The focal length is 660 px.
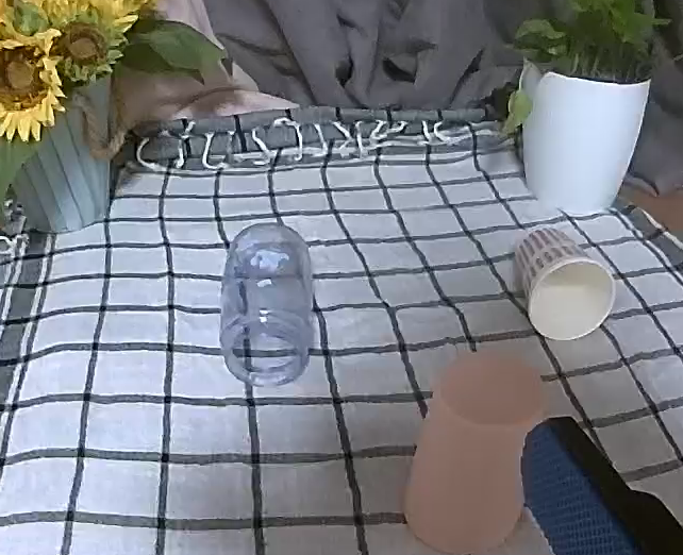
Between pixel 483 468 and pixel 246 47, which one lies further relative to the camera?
pixel 246 47

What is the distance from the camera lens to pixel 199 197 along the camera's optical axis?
70.5 centimetres

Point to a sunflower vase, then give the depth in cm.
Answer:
[46, 90], 48.4 cm

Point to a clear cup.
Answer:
[265,303]

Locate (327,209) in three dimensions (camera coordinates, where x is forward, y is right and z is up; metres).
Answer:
(0.685, -0.015, 0.071)

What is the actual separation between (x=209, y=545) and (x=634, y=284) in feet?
1.438

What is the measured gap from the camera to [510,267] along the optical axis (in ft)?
1.959

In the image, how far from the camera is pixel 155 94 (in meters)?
0.736

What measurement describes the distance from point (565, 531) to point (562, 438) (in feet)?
0.052

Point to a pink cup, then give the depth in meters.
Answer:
(472, 456), 0.319 meters

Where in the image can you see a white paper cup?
[562,283]

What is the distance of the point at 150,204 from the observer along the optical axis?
0.694m

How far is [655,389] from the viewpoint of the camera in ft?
1.524

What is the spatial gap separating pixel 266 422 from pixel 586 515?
36.8 cm

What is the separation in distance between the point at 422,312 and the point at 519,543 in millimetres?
228

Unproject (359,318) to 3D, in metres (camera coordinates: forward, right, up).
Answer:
(0.536, 0.015, -0.034)

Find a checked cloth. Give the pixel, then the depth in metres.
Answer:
(152,473), 0.403 metres

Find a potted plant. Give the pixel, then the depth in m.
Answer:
[584, 111], 0.604 m

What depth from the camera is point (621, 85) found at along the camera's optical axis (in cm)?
58.1

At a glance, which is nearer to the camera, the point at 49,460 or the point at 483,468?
the point at 483,468

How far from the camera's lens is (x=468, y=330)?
0.527 metres

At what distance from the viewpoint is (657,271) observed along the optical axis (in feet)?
1.932

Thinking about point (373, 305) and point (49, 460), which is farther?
point (373, 305)
